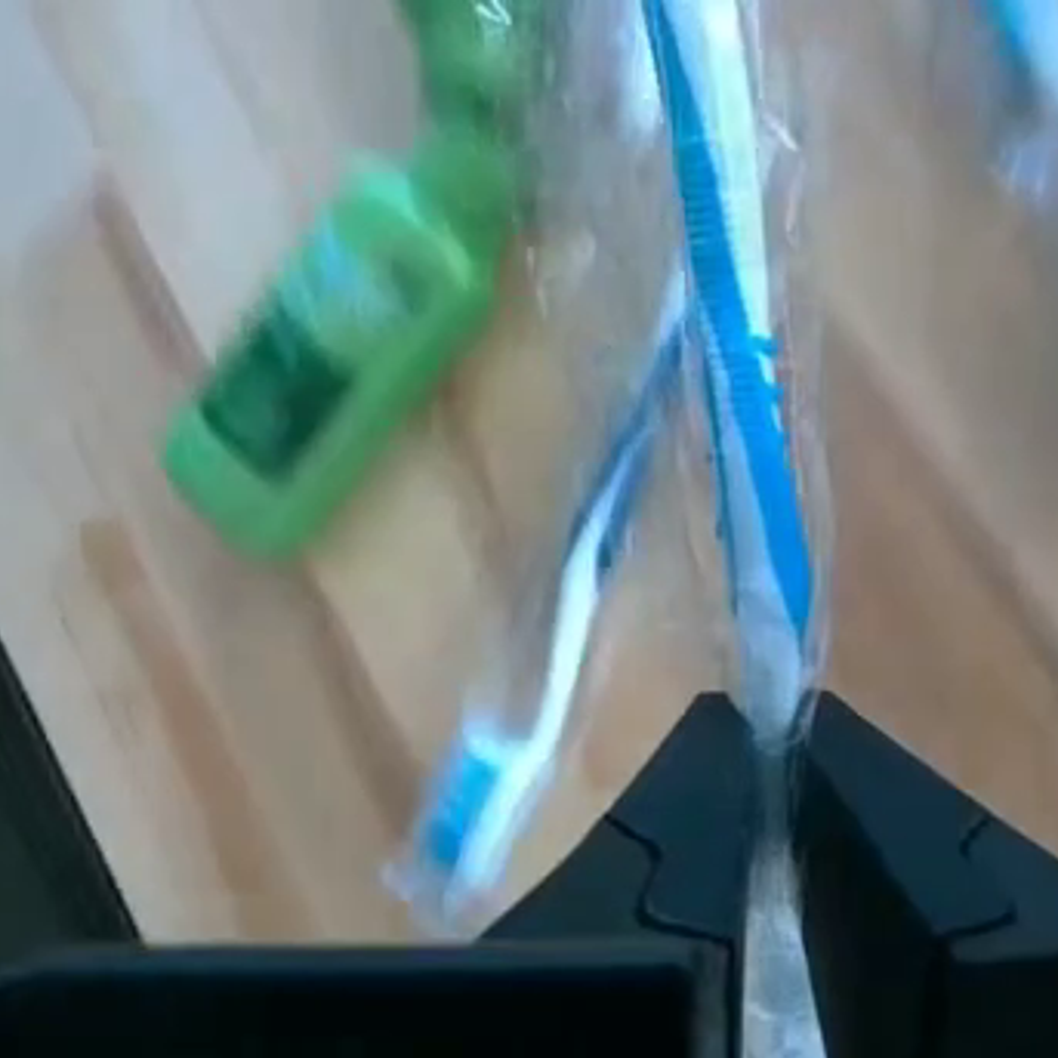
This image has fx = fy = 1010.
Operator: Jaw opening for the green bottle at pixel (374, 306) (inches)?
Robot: About 1.4 in.
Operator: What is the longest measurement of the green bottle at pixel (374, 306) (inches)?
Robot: I'd guess 3.8 in.
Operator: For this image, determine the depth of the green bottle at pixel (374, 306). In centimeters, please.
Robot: About 19.0 cm from the camera.
